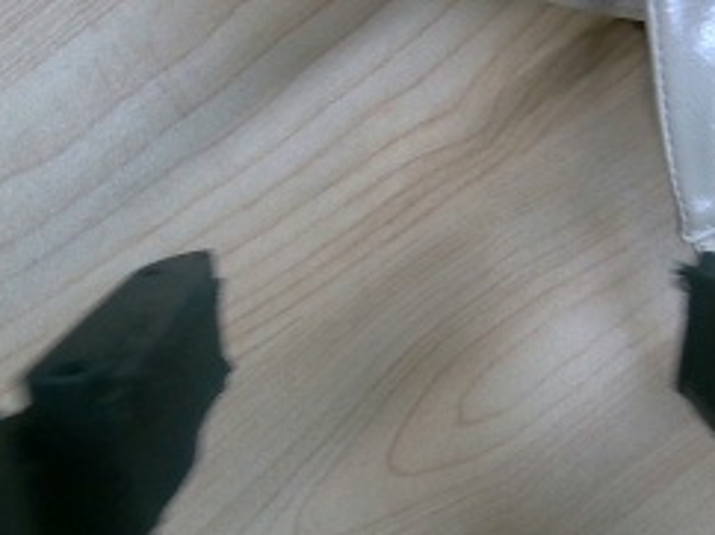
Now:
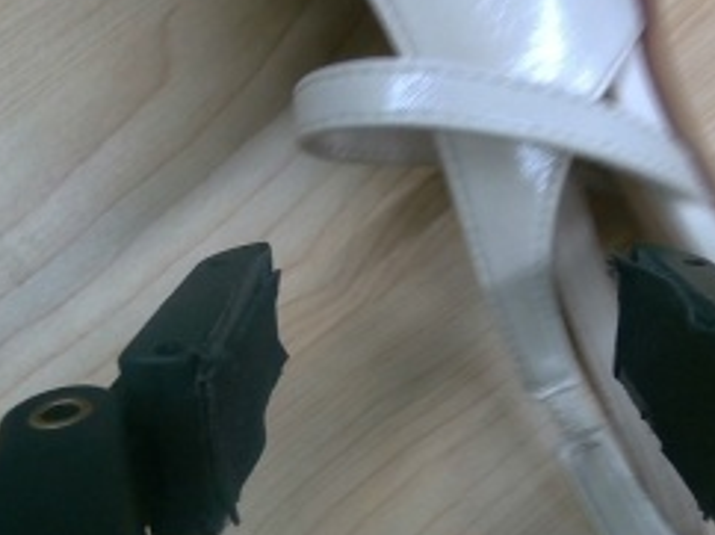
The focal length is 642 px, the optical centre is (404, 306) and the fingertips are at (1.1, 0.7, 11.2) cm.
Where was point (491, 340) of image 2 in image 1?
[629, 199]
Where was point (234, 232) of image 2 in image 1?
[388, 78]
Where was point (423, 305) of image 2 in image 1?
[565, 162]
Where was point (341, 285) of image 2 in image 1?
[487, 136]
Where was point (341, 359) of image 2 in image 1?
[483, 208]
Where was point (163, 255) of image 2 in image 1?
[320, 97]
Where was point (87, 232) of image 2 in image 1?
[248, 69]
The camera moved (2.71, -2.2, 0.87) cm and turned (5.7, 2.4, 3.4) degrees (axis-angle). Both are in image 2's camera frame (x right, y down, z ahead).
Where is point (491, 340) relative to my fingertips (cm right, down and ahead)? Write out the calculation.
In image 1: (629, 199)
Lens distortion: small
Corrected for the turn = (629, 199) rotated by (-5.7, -2.4, -3.4) degrees = (592, 253)
Shift in x = 592 - 491 = 101 px
Pixels from centre = 592 - 404 = 188 px
Depth = (focal length * move right - pixels from centre * move ahead) / shift = (642 * 2.71 - 188 * 0.87) / 101 = (1739.82 - 163.56) / 101 = 1576.26 / 101 = 15.6 cm
Right of the camera = (x - centre x) * depth / focal length = (491 - 404) * 15.6 / 642 = 2.1 cm
Down from the camera = (y - centre y) * depth / focal length = (340 - 306) * 15.6 / 642 = 0.8 cm
Offset = (right, down, depth) - fingertips = (2.1, 0.8, 15.6) - (1.1, 0.7, 11.2) = (1.0, 0.1, 4.4) cm
Would the fingertips close on that exact spot? no
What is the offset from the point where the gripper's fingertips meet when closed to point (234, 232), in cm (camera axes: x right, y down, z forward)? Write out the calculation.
In image 1: (388, 78)
Lens distortion: small
Corrected for the turn = (388, 78) rotated by (-5.7, -2.4, -3.4) degrees = (351, 149)
Shift in x = 351 - 234 = 117 px
Pixels from centre = 351 - 404 = -53 px
Depth = (focal length * move right - pixels from centre * move ahead) / shift = (642 * 2.71 - (-53) * 0.87) / 117 = (1739.82 - (-46.11)) / 117 = 1785.93 / 117 = 15.3 cm
Right of the camera = (x - centre x) * depth / focal length = (234 - 404) * 15.3 / 642 = -4.1 cm
Down from the camera = (y - centre y) * depth / focal length = (232 - 306) * 15.3 / 642 = -1.8 cm
Offset = (right, down, depth) - fingertips = (-4.1, -1.8, 15.3) - (1.1, 0.7, 11.2) = (-5.2, -2.5, 4.1) cm
Would the fingertips close on that exact spot? no
